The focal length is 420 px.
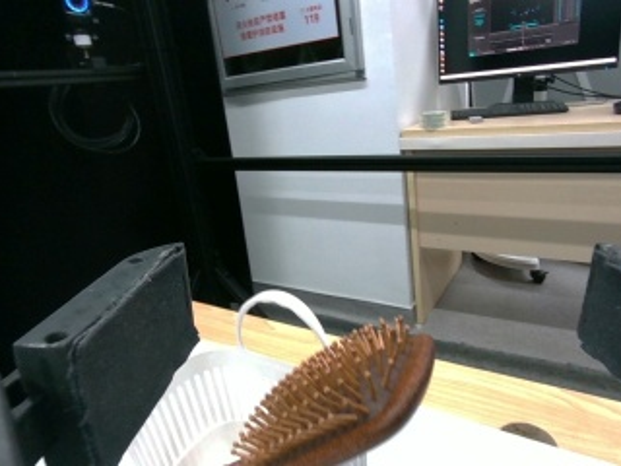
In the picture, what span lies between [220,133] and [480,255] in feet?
4.16

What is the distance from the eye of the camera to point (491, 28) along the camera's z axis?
142.7 cm

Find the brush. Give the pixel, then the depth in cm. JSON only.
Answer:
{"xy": [354, 399], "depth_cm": 19.0}

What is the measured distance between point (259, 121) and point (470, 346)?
112.3cm

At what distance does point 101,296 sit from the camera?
75mm

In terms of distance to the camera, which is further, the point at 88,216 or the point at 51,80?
the point at 88,216

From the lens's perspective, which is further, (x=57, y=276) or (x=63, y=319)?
(x=57, y=276)

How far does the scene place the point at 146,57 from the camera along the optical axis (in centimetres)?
142.2

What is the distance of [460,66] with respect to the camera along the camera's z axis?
153.3 cm

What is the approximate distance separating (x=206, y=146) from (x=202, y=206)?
0.22 meters

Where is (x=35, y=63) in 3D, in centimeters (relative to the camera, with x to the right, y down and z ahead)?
(-77.6, -48.3, 126.1)

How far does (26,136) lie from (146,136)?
35.8 centimetres

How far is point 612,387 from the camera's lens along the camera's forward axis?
113.1cm

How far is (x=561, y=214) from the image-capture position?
117.9 cm

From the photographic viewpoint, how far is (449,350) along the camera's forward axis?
140.8cm

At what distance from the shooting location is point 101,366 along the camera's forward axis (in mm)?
68

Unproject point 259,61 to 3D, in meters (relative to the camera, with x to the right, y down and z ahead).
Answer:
(-0.181, -0.619, 1.535)
